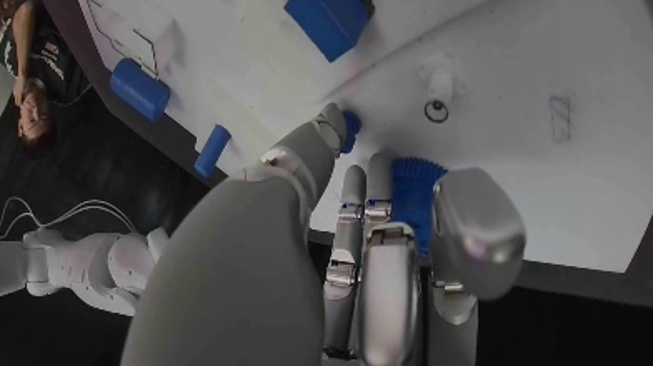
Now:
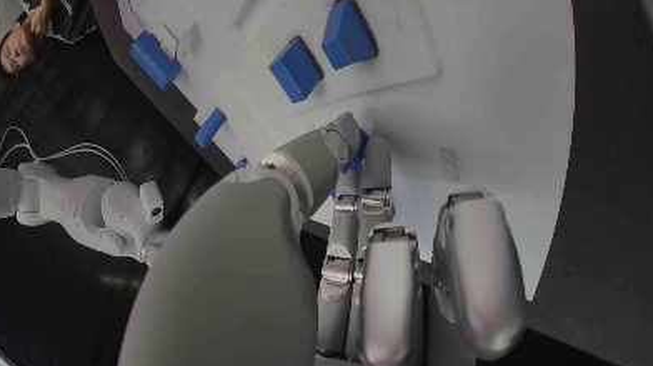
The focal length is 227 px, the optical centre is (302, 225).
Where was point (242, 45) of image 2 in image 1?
[236, 23]
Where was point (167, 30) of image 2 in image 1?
[139, 36]
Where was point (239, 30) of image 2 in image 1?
[229, 1]
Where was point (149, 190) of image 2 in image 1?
[157, 238]
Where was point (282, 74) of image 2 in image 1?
[312, 10]
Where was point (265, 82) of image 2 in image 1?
[276, 61]
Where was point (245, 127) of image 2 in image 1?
[255, 140]
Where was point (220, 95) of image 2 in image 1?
[219, 108]
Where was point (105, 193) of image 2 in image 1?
[112, 249]
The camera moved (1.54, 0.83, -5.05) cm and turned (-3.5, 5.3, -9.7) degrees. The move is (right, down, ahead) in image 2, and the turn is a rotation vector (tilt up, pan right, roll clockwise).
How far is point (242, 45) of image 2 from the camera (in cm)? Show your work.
Same point in image 1: (236, 23)
Lens distortion: too large to triangulate
Estimated depth ≈ 13.8 cm
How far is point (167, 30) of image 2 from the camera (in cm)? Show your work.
Same point in image 1: (139, 36)
Lens distortion: too large to triangulate
Estimated depth ≈ 13.4 cm
